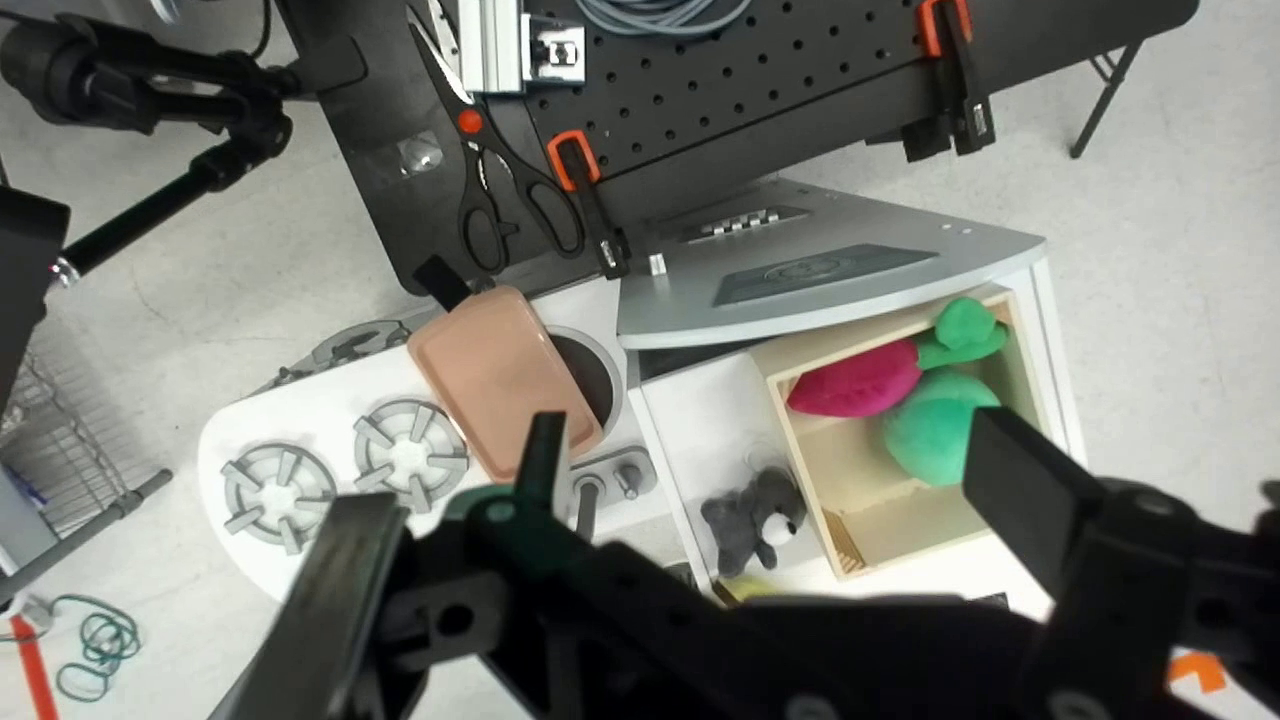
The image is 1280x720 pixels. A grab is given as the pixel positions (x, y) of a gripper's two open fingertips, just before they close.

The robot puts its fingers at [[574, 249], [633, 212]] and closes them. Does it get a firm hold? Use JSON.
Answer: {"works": true}

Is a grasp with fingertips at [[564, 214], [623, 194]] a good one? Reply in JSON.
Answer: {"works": true}

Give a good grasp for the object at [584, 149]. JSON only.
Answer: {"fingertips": [[572, 210], [613, 193]]}

